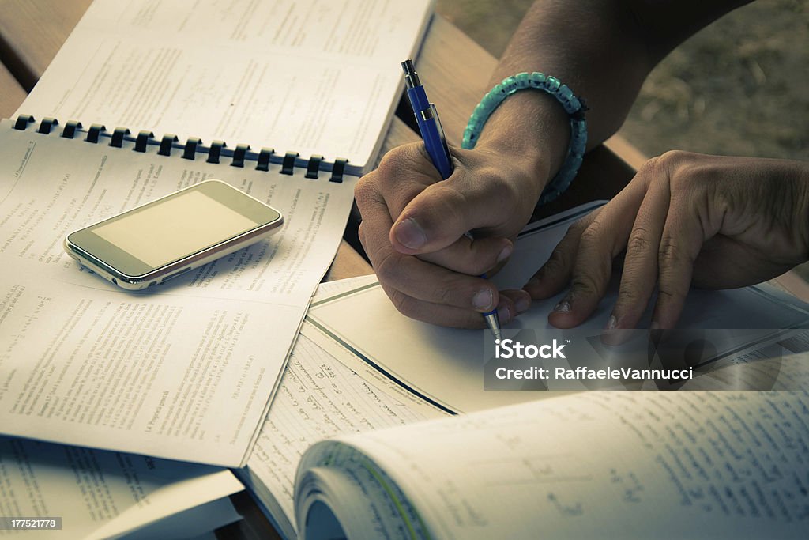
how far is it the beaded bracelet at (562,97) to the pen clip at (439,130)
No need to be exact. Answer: 5 inches.
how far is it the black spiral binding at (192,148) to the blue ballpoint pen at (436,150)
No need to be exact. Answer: 6 inches.
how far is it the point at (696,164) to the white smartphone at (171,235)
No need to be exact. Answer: 10 inches.
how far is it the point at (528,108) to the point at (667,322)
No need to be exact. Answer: 6 inches.
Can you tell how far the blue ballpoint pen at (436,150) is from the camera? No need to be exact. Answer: 20 inches.
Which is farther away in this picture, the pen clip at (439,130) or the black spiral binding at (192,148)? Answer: The black spiral binding.
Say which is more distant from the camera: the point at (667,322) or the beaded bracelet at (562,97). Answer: The beaded bracelet at (562,97).
